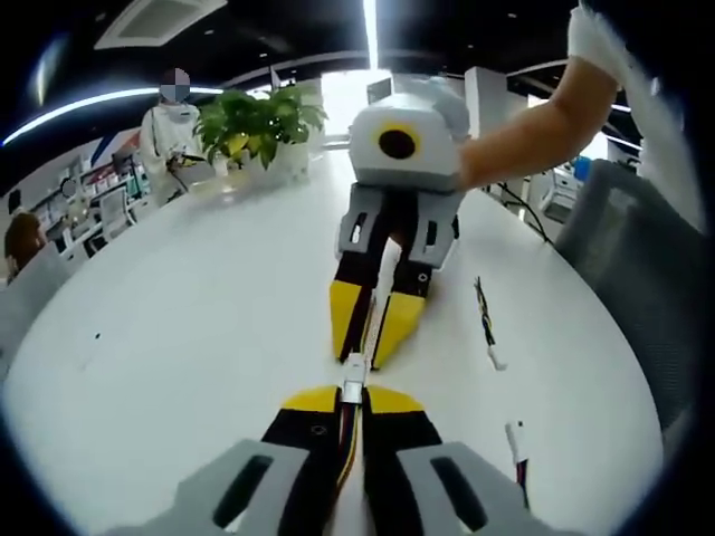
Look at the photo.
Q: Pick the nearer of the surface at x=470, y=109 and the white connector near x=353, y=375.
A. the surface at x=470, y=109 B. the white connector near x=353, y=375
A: B
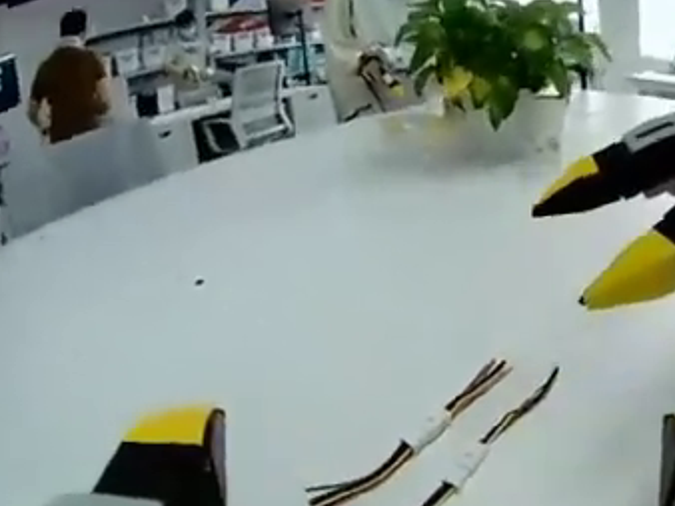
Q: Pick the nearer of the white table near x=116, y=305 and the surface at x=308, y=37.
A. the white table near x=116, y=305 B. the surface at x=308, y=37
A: A
